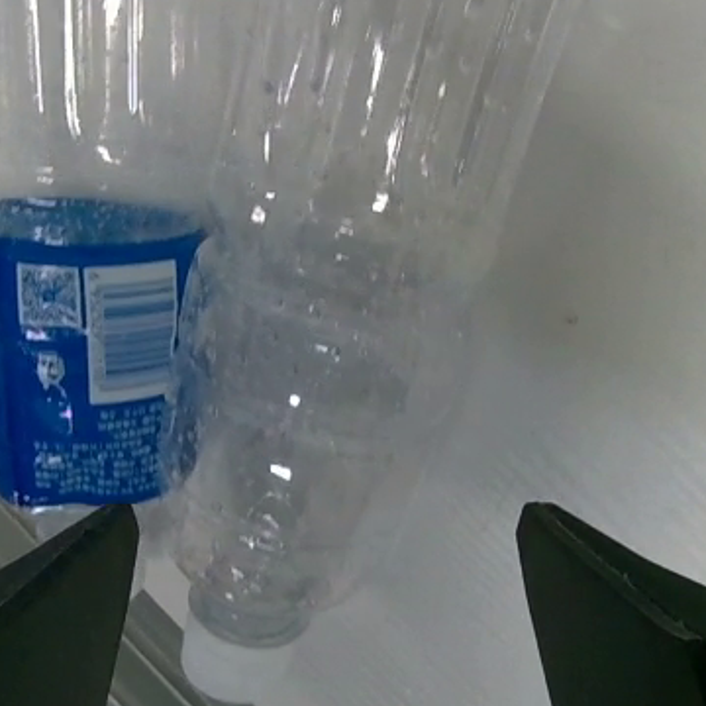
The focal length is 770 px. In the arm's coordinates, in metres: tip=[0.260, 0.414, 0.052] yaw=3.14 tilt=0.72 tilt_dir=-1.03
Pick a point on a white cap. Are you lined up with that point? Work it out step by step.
White cap: at (232, 673)
Spot straight below the gripper: (424, 433)
Offset right in the image ~ -0.036 m
Offset up in the image ~ -0.055 m
Image right, in the arm's axes = (cos(yaw), sin(yaw)) = (cos(3.14), sin(3.14)) = (-1.000, 0.002)
Image up, in the arm's axes = (-sin(yaw), cos(yaw)) = (-0.002, -1.000)
Move = offset right * image right + offset up * image up = -0.036 * (-1.000, 0.002) + (-0.055) * (-0.002, -1.000) = (0.036, 0.055) m
Target = tip + move = (0.260, 0.414) + (0.036, 0.055) = (0.296, 0.469) m
Distance to move = sqrt(0.036**2 + 0.055**2) = 0.066 m
Lined up (within 0.02 m)? 0.066 >= 0.02, so no
